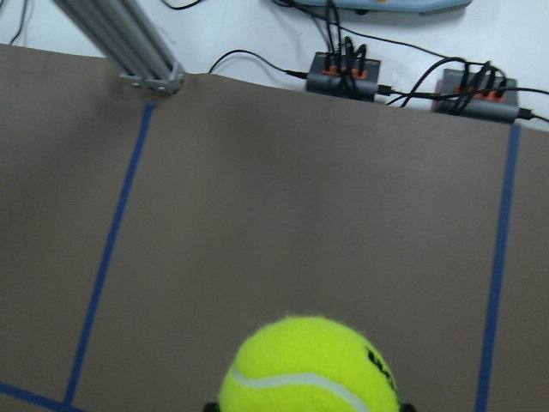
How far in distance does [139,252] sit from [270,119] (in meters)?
0.203

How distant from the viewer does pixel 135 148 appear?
451 millimetres

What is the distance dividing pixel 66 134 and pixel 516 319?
20.35 inches

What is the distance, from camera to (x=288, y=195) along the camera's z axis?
42.0 centimetres

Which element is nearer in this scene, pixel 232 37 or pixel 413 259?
pixel 413 259

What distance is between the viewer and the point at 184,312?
40.4 centimetres

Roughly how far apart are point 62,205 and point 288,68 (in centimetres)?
34.1

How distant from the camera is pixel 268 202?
16.56 inches

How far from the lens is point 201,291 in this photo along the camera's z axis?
0.407 metres

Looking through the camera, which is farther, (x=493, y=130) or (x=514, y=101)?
(x=514, y=101)

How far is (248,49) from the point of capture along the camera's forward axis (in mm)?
570

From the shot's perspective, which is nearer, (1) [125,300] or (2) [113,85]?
(1) [125,300]

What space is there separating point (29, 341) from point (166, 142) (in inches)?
10.02

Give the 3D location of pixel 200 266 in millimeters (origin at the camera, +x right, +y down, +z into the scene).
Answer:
(-77, 65, 412)

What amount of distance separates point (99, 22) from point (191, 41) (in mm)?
234

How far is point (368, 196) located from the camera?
41.1cm

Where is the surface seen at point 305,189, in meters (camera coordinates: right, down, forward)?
(0.033, -0.016, 0.419)

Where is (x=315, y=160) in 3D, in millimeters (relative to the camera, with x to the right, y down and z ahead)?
(44, -47, 425)

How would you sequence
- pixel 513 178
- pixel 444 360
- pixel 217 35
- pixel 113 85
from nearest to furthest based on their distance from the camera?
pixel 444 360 → pixel 513 178 → pixel 113 85 → pixel 217 35

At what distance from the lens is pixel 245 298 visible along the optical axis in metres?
0.400

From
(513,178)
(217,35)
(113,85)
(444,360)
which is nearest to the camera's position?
(444,360)

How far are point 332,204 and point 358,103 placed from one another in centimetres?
11.8

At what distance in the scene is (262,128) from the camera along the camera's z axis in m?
0.440
